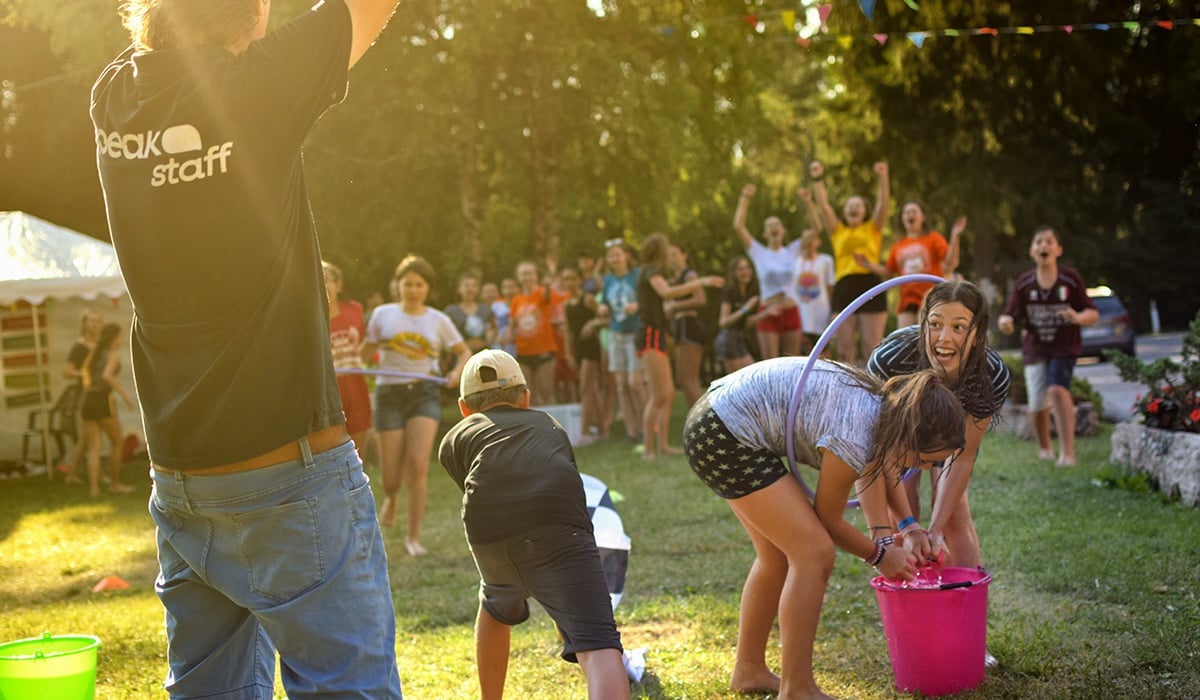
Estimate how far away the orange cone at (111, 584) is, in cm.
748.4
